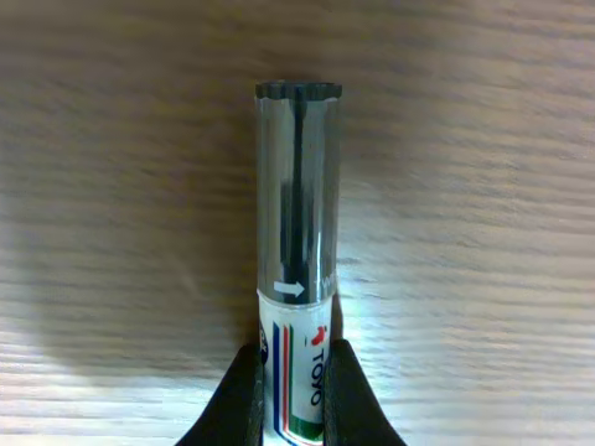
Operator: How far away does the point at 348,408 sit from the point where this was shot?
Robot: Approx. 0.064 m
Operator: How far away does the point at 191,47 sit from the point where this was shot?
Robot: Approx. 0.069 m
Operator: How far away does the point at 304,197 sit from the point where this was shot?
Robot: Approx. 0.071 m
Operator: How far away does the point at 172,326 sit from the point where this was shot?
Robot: Approx. 0.090 m
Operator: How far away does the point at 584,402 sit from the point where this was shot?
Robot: Approx. 0.121 m
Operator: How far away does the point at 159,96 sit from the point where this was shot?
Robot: Approx. 0.071 m
